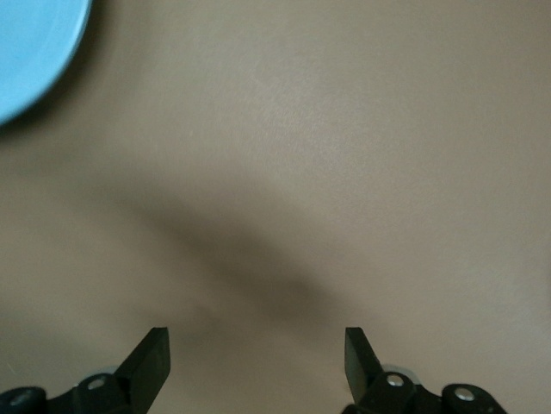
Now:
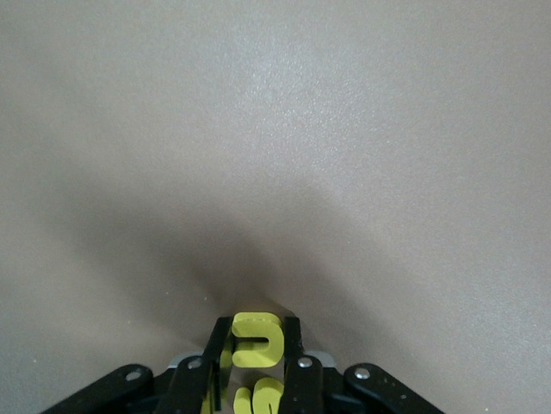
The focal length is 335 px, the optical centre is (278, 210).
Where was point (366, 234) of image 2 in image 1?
[427, 307]
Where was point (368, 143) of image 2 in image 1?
[424, 253]
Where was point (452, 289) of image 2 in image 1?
[483, 332]
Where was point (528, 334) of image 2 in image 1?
[531, 352]
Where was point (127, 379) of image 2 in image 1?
on the gripper
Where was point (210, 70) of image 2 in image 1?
[323, 222]
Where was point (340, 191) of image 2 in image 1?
[409, 283]
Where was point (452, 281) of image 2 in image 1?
[482, 327]
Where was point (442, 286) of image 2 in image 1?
[477, 331]
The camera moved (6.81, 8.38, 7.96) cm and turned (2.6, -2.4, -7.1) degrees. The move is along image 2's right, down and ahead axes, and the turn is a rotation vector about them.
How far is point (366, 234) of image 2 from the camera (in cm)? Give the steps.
In image 1: (427, 307)
Lens distortion: small
Corrected for the turn = (427, 307) rotated by (-2.6, 2.4, 7.1) degrees = (432, 345)
Disparity in y = 345 - 234 = 111 px
Pixels from centre = 345 - 210 = 135 px
Depth = (focal length × move down - pixels from centre × move ahead) / disparity = (335 × 8.38 - 135 × 7.96) / 111 = (2807.3 - 1074.6) / 111 = 1732.7 / 111 = 15.6 cm
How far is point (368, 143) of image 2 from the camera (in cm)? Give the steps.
In image 1: (424, 253)
Lens distortion: small
Corrected for the turn = (424, 253) rotated by (-2.6, 2.4, 7.1) degrees = (435, 289)
Disparity in y = 289 - 143 = 146 px
Pixels from centre = 289 - 210 = 79 px
Depth = (focal length × move down - pixels from centre × move ahead) / disparity = (335 × 8.38 - 79 × 7.96) / 146 = (2807.3 - 628.84) / 146 = 2178.46 / 146 = 14.9 cm
